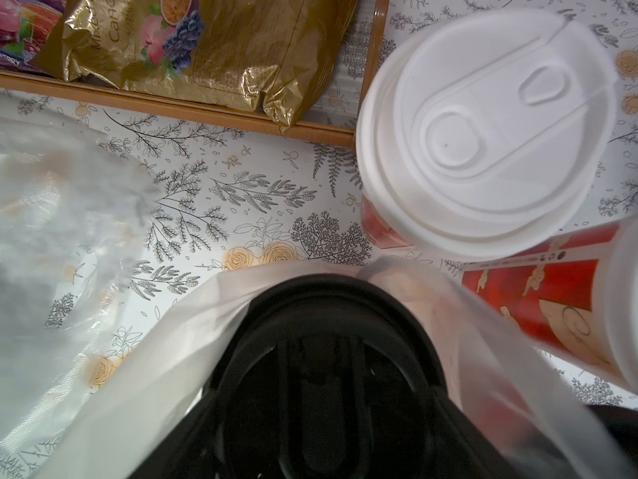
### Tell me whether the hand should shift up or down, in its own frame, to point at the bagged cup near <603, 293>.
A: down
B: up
B: up

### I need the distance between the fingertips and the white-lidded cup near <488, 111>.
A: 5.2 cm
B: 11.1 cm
B: 11.1 cm

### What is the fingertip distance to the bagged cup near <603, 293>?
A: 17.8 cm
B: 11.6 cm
B: 11.6 cm

